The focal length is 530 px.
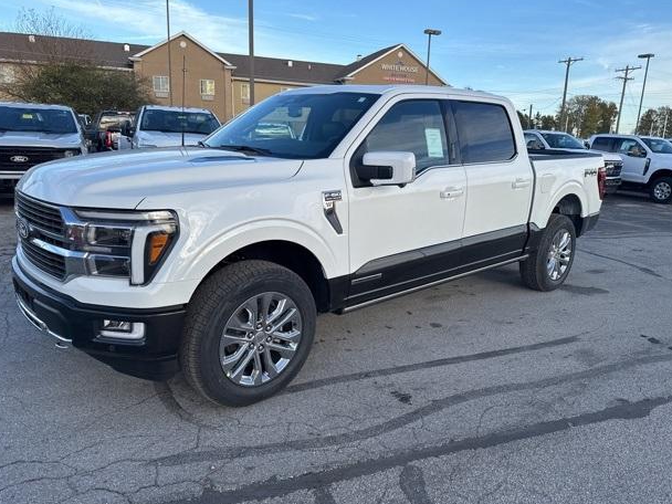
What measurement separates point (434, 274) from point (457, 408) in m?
1.32

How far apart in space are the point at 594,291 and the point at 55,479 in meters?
5.57

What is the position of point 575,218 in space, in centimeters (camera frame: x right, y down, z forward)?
(282, -40, 615)

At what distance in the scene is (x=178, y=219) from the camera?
8.87 feet

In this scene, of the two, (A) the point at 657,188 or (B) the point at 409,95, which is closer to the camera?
(B) the point at 409,95

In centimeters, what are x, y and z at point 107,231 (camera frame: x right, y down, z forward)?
(-116, -10, 268)

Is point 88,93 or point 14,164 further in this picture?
point 88,93

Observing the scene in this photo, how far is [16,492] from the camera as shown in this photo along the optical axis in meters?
2.42

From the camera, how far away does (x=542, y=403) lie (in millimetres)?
3366

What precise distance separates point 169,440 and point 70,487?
1.75 feet

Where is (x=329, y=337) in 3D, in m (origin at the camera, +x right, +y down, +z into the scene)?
(-0.05, 0.71, 4.35)

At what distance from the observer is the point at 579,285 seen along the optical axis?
6227mm

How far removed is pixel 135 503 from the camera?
7.83 feet

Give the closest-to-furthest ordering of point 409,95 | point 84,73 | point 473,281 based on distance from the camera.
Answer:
1. point 409,95
2. point 473,281
3. point 84,73

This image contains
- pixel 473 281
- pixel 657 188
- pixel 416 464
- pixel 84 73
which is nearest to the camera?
pixel 416 464

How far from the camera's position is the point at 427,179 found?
4018mm

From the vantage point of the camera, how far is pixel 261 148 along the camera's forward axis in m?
3.88

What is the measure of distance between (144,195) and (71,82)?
3322 centimetres

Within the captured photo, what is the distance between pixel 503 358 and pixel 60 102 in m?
33.2

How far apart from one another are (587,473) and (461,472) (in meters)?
0.65

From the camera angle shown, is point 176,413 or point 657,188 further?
point 657,188

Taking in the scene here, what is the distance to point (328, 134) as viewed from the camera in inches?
147

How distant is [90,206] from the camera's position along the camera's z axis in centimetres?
268
